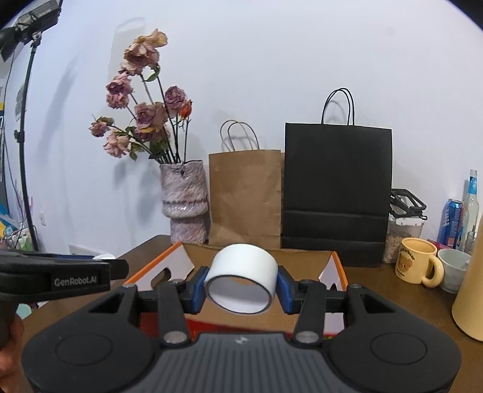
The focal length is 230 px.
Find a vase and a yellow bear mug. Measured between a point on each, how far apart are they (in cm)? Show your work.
Vase: pixel (183, 182), depth ≈ 55.9 cm
Yellow bear mug: pixel (416, 259), depth ≈ 36.2 cm
Offset across the image ≈ 54.9 cm
Depth offset = 55.9 - 36.2 = 19.7 cm
Distance = sqrt(offset across the image^2 + depth offset^2) = sqrt(54.9^2 + 19.7^2) = 58.3 cm
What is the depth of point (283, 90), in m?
0.533
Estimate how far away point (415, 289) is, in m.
0.352
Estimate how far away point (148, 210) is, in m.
0.767
